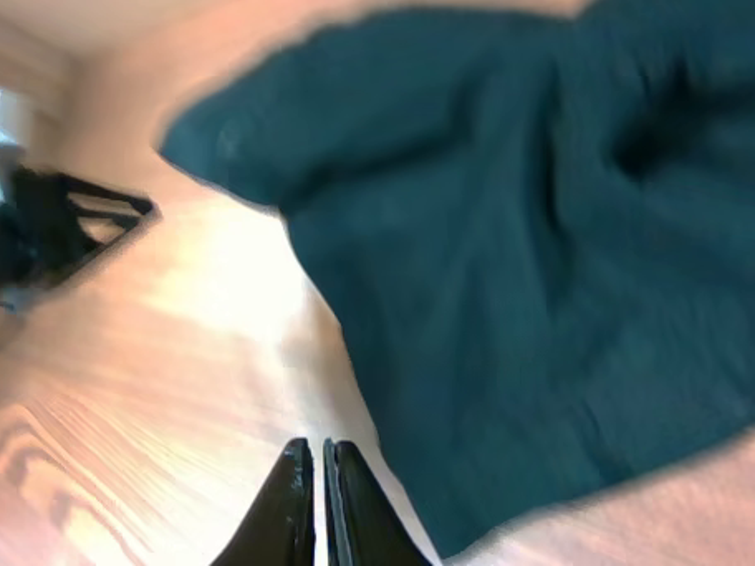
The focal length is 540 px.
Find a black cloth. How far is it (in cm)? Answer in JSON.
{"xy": [563, 187], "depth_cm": 31.9}
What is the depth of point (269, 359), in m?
0.465
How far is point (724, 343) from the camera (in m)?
0.268
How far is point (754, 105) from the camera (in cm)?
27.9
